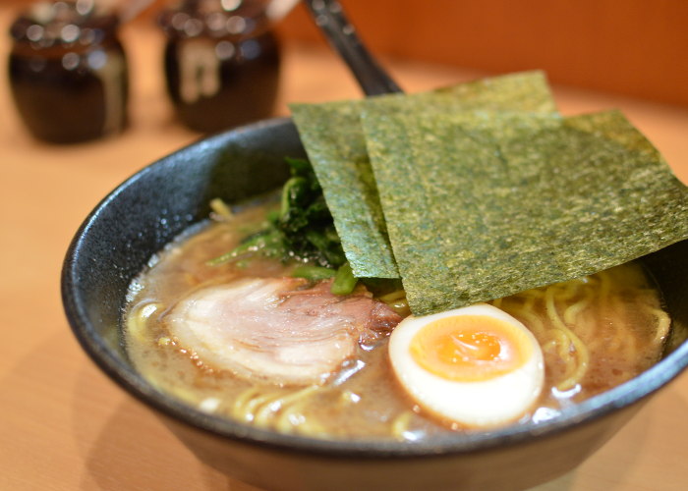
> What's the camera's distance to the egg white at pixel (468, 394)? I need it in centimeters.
29.0cm.
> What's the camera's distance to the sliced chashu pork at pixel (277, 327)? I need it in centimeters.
32.8cm.
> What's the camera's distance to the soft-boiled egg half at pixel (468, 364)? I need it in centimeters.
29.9cm.
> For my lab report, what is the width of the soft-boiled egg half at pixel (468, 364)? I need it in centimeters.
4.6cm.
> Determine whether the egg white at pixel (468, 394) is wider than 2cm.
Yep.
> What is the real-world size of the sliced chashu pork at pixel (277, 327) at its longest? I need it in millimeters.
71mm.
